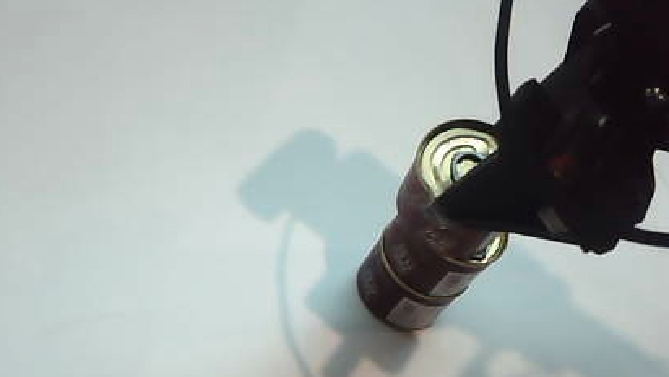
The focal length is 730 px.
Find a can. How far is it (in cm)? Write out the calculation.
Position in the image: (429, 257)
Edges: (396, 203), (500, 254)
Size in pixels = √((500 − 396)² + (254 − 203)²) = 116 px
Real size ≈ 5.5 cm
Distance from the camera = focal length × real size / size in pixels = 730 × 5.5 / 116 = 34.6 cm
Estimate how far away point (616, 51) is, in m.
0.24
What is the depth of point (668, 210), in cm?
54.9
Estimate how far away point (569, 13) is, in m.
0.66
